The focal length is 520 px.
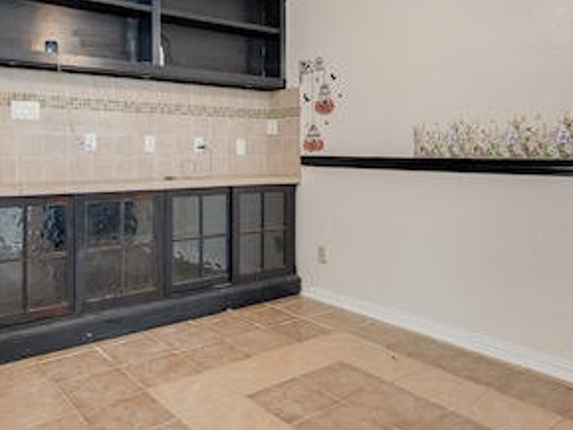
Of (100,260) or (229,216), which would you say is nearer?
(100,260)

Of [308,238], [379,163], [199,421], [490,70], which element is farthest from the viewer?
[308,238]

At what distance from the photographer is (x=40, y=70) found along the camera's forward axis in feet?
9.79

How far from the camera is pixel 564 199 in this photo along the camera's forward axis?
8.59ft

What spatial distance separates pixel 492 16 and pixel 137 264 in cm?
244

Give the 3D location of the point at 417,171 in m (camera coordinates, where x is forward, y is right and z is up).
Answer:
(3.17, 0.78, 0.28)

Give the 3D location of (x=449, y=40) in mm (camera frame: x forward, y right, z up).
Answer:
(2939, 919, 1008)

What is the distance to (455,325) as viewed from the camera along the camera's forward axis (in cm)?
308

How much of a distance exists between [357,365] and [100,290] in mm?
1488

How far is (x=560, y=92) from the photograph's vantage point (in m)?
2.57

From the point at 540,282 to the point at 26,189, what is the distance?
2.65m

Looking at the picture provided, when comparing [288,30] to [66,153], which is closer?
[66,153]

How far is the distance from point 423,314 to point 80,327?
199cm

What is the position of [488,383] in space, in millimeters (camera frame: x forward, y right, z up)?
(2596, 938, -773)

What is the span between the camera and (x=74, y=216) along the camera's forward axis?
2811 millimetres

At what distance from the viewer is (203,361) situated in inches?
108

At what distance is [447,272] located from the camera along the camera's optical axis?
10.1ft

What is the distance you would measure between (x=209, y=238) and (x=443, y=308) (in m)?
1.50

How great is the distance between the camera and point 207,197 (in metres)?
3.40

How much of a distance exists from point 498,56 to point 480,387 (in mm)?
1659

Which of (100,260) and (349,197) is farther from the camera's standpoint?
(349,197)

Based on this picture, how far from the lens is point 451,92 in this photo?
2961 mm

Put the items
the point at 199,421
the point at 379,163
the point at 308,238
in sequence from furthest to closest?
the point at 308,238 → the point at 379,163 → the point at 199,421
